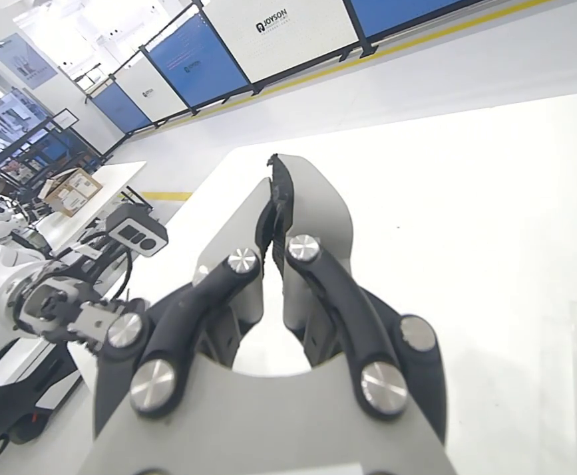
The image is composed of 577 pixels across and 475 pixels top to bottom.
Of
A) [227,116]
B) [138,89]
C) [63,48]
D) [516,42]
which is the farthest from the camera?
[63,48]

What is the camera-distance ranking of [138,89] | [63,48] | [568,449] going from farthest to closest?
1. [63,48]
2. [138,89]
3. [568,449]

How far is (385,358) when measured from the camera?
0.069 metres

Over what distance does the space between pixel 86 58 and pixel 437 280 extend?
6.693 meters

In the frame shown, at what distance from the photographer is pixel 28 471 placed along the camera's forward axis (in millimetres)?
1542

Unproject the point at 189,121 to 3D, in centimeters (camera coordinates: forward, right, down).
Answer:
(357.9, -124.6, -150.7)

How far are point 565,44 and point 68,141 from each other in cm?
487.7

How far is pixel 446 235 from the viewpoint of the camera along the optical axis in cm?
34.1

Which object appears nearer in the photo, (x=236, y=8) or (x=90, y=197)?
(x=90, y=197)

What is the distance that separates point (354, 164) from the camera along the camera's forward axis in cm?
49.2

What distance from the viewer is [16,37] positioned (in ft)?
12.218

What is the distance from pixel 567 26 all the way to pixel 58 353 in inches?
114.48

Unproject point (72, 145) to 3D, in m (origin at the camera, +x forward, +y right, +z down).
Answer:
(3.765, -2.905, -1.251)

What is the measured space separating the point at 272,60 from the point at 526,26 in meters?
1.964

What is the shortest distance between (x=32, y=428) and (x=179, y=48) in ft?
10.883

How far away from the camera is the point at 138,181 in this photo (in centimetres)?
322.9

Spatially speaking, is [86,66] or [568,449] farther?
[86,66]

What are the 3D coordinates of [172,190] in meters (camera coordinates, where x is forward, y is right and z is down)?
(2.614, -1.026, -0.443)

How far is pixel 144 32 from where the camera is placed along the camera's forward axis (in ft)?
16.005

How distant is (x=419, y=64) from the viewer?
172.0cm

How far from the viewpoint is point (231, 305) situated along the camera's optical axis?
85 mm

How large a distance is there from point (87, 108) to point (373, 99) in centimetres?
485.9

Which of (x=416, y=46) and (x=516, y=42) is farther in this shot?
(x=416, y=46)
